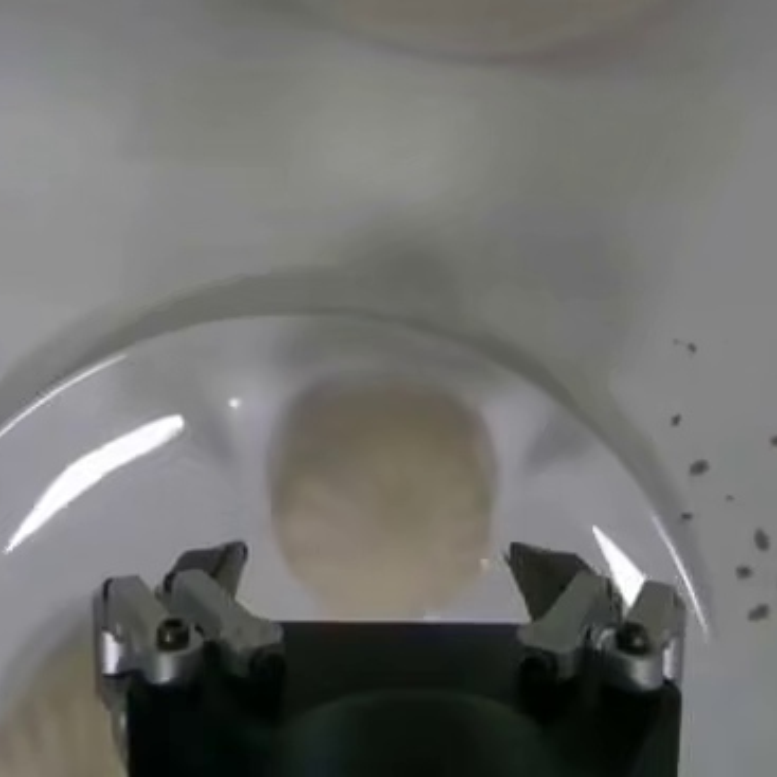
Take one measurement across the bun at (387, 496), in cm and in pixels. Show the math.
Physical size ≈ 8.7 cm
Edges: (269, 496), (496, 496)
Size in the image = 496 - 269 = 227 px
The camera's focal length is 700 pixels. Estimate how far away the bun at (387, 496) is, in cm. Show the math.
Depth = focal length × physical size / size in the image = 700 × 8.7 / 227 = 26.8 cm
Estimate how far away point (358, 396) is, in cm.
26.3
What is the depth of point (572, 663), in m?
0.149
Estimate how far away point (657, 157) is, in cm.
29.5
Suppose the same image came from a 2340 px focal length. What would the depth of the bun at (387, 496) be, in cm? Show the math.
Depth = focal length × physical size / size in the image = 2340 × 8.7 / 227 = 89.7 cm
